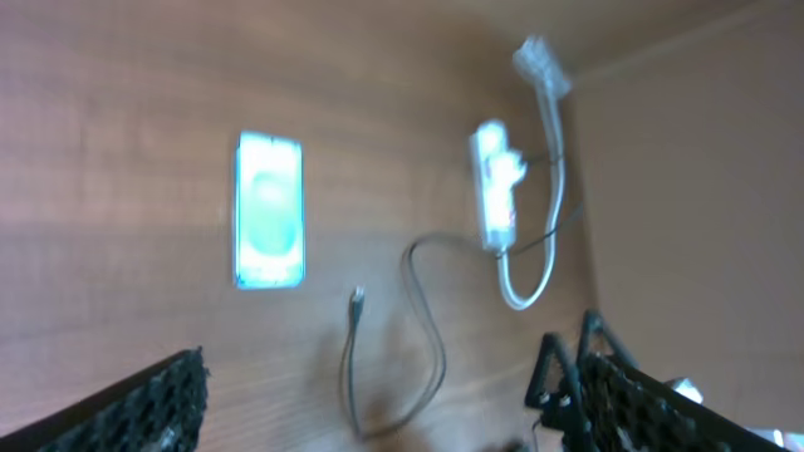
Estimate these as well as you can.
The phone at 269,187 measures 71 mm across.
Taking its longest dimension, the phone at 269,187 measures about 154 mm.
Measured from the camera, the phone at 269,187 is 413 mm away.
